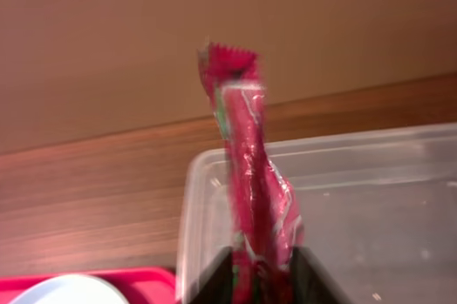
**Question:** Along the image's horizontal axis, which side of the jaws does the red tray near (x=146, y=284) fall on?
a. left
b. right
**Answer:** a. left

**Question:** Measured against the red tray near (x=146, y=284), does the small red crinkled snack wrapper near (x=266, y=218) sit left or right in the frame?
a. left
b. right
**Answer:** b. right

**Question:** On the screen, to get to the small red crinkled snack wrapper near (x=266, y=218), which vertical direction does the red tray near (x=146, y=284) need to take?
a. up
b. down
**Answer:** a. up

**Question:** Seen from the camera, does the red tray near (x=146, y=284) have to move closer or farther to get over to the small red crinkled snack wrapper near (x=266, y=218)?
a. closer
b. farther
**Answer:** a. closer

